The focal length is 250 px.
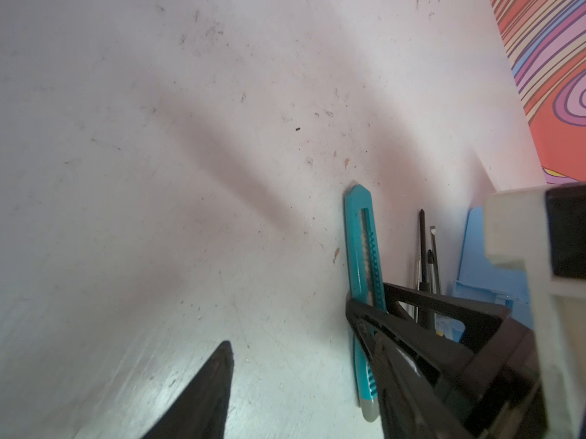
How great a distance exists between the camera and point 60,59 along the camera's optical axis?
0.10 meters

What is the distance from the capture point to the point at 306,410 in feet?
0.52

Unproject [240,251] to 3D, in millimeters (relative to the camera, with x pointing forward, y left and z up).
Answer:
(136, 28, -16)

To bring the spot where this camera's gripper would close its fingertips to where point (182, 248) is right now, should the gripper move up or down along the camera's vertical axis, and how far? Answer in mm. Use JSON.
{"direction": "up", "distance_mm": 36}

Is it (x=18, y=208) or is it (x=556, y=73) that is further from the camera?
(x=556, y=73)

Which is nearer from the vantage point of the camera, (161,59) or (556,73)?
(161,59)

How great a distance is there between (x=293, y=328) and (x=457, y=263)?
0.779 feet

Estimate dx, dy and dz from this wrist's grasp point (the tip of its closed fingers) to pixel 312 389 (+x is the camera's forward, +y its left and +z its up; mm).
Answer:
(68, -10, -55)

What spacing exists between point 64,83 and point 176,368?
121 mm

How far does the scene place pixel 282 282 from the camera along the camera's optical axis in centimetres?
15.0

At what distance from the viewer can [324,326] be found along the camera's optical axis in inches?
6.66

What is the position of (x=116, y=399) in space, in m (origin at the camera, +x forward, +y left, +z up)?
(0.106, 0.073, -0.070)

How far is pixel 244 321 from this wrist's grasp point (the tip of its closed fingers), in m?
0.05

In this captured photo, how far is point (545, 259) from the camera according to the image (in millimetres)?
85

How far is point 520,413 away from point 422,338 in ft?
0.14

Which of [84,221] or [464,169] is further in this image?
[464,169]

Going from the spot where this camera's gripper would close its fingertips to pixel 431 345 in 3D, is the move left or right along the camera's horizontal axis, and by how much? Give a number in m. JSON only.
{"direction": "right", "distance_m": 0.066}

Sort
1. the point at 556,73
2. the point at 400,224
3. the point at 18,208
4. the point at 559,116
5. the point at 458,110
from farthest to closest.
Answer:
1. the point at 559,116
2. the point at 556,73
3. the point at 458,110
4. the point at 400,224
5. the point at 18,208

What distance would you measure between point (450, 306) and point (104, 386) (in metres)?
0.19

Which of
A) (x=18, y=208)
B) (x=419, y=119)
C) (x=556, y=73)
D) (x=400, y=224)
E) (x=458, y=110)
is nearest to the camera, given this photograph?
(x=18, y=208)

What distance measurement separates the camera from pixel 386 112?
0.21 meters

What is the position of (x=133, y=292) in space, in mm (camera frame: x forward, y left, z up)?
(109, 68, -29)

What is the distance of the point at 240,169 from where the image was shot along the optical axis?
0.445 ft

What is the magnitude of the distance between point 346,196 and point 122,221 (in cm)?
13.3

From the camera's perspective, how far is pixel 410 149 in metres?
0.23

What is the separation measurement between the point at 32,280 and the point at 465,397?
17.3cm

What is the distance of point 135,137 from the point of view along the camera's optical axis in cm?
10.9
